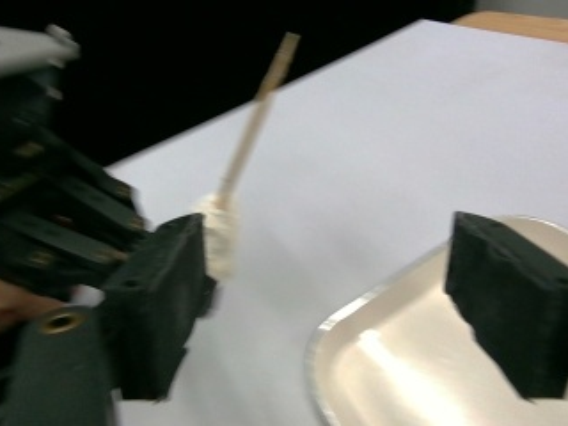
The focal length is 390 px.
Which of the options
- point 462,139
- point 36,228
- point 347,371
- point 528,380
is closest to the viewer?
point 528,380

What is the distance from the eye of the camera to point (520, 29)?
454 millimetres

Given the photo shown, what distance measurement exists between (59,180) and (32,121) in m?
0.028

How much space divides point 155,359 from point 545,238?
20.9 centimetres

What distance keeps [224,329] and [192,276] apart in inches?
6.36

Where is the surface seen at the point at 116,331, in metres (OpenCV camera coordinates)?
(-0.028, 0.020, 0.066)

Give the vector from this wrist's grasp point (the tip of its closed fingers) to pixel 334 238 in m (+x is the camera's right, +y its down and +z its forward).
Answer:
(0.023, 0.011, 0.153)

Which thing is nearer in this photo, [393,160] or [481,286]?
[481,286]

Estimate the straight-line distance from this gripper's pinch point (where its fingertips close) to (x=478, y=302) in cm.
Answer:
4.4

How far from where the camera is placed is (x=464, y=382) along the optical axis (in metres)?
0.170

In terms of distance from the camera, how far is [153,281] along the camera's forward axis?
68mm

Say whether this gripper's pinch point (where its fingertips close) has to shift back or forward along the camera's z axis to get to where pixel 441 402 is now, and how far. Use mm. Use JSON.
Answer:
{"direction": "forward", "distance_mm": 55}

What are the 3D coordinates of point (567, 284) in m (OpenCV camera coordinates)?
(0.049, 0.012, 0.065)

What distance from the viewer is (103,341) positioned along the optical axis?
0.209 ft

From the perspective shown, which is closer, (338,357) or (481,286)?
(481,286)

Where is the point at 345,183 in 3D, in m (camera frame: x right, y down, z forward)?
(0.049, -0.024, 0.308)

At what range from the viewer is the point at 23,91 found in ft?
0.505

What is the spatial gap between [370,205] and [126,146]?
36.05 inches

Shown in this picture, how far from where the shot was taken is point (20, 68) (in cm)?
14.6

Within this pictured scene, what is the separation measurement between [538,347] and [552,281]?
1.2cm

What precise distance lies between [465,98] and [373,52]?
188mm

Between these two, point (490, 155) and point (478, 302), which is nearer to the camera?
point (478, 302)

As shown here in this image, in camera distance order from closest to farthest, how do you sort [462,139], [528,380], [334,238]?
[528,380] → [334,238] → [462,139]

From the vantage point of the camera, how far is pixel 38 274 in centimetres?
15.6

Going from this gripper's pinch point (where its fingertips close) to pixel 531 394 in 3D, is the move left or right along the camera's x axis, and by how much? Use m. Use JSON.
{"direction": "right", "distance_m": 0.035}

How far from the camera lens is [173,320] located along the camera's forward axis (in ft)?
0.245

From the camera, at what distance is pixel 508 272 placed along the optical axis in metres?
0.074
